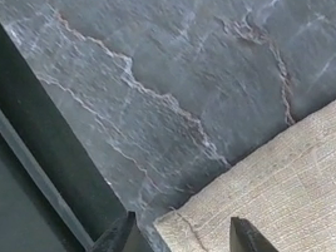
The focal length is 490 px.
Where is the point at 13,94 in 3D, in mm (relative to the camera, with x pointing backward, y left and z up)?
(-164, 51, 10)

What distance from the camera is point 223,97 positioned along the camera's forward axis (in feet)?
0.522

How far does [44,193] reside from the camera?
169 mm

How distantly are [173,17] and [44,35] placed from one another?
41 millimetres

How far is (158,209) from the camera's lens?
167 millimetres

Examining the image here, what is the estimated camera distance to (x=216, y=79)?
0.519 feet

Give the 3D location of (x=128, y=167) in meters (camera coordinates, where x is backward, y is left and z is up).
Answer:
(-0.164, 0.013, -0.014)

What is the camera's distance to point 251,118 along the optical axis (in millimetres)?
160

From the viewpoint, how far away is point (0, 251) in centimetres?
17.0

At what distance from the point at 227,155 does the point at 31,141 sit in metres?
0.066

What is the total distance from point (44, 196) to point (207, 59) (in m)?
0.072

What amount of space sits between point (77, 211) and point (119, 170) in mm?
22

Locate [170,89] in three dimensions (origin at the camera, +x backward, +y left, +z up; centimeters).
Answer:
(-15.9, -0.1, 1.1)

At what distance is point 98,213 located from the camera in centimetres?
16.9

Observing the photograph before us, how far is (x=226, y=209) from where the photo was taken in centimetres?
16.6

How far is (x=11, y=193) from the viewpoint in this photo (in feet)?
0.548

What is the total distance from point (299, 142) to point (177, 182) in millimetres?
43

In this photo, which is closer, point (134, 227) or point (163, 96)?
point (134, 227)

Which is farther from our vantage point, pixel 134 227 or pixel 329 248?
pixel 329 248
